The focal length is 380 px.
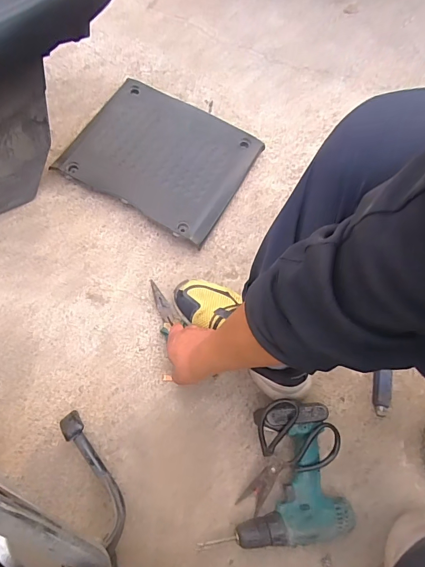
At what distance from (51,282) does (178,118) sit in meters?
0.444

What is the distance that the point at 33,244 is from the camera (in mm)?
716

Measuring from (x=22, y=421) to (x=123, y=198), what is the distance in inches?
17.85

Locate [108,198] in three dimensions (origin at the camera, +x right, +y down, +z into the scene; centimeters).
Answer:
(-21.9, -17.5, 77.4)

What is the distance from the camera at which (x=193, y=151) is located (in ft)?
2.644

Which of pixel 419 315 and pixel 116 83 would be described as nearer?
pixel 419 315

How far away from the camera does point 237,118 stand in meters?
0.899

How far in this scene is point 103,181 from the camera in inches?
29.39

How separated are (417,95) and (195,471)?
0.548 m

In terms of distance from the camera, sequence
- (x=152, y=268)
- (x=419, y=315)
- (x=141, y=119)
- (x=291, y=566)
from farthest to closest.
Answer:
(x=141, y=119) → (x=152, y=268) → (x=291, y=566) → (x=419, y=315)

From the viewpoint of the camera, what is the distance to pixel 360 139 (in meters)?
0.350

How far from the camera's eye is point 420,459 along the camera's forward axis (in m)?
0.667

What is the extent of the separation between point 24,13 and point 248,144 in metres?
0.484

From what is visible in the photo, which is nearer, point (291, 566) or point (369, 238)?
point (369, 238)

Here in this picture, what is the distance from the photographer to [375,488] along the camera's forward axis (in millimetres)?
630

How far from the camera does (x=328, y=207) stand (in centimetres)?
38.0

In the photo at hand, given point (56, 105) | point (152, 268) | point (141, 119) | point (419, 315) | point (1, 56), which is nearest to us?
point (419, 315)

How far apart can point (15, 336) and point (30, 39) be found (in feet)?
1.499

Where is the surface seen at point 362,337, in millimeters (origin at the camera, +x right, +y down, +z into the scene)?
(109, 41, 291)

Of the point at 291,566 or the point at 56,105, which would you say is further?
the point at 56,105

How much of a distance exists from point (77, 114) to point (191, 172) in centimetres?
32.7

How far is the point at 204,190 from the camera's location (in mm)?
781

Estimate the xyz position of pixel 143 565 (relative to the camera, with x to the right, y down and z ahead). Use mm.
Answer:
(-101, 410, 514)
